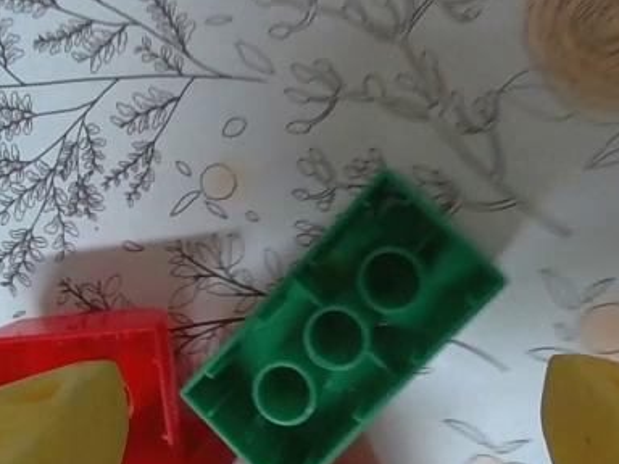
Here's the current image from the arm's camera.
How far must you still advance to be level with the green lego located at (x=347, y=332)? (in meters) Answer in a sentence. To be level with the green lego located at (x=347, y=332), the gripper must still advance 0.028 m.
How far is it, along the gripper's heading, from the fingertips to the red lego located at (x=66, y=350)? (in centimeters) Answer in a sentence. The red lego located at (x=66, y=350) lies ahead of the gripper tips, along the gripper axis, by 3.4 cm.
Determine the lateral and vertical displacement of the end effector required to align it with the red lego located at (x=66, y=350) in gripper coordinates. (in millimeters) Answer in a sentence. Aligning the claw with the red lego located at (x=66, y=350) in the tool frame takes 57 mm to the left and 25 mm down.
